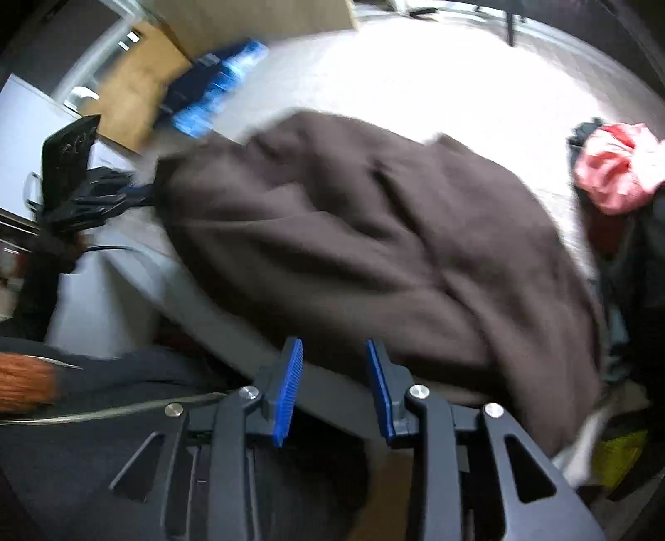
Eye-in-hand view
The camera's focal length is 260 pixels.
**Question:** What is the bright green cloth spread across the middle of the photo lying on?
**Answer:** The cloth is brown, not green; it's on a pale surface.

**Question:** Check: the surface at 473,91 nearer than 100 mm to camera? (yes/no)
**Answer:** No

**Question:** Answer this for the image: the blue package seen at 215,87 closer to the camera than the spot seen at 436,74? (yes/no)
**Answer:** No

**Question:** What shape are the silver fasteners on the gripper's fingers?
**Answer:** The silver fasteners on the gripper's fingers are round.

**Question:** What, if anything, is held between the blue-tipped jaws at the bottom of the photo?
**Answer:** The blue-tipped jaws are open with nothing held between them.

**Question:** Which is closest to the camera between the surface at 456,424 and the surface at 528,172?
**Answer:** The surface at 456,424

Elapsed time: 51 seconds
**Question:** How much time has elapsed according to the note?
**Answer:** According to the note, 51 seconds have elapsed.

